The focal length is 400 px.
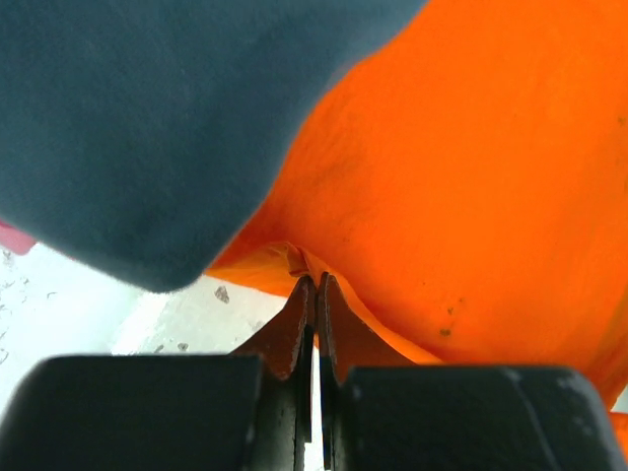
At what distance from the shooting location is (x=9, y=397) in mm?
172

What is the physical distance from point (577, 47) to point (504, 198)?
12.7 cm

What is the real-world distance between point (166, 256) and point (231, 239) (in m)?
0.013

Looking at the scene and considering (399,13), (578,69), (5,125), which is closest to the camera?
(5,125)

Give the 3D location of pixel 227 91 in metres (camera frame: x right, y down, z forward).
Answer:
(-0.016, -0.027, 0.076)

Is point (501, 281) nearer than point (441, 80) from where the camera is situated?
No

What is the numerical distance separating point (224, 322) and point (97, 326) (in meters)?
0.060

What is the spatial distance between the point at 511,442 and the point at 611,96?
16.29 inches

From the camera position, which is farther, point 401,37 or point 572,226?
point 572,226

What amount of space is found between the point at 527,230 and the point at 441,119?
0.142 meters

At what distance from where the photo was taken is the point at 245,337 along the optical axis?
0.223 metres

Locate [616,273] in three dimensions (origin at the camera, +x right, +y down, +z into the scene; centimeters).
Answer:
(33.5, 4.2, 42.9)

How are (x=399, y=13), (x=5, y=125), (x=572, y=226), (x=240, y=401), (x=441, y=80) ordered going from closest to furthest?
(x=240, y=401) < (x=5, y=125) < (x=399, y=13) < (x=441, y=80) < (x=572, y=226)

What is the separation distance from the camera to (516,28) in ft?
0.854

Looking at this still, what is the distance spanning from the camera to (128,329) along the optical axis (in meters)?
0.190

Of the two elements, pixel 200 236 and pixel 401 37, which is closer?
pixel 200 236

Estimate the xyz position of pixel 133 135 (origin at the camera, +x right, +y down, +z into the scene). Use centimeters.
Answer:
(-3.2, -1.8, 7.1)

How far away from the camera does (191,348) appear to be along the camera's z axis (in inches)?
8.21

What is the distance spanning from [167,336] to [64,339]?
4.5 centimetres

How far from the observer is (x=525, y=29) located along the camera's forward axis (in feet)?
0.867

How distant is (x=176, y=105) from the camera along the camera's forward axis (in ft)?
0.239

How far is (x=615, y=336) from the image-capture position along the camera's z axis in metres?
0.462

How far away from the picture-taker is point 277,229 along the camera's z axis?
0.215m
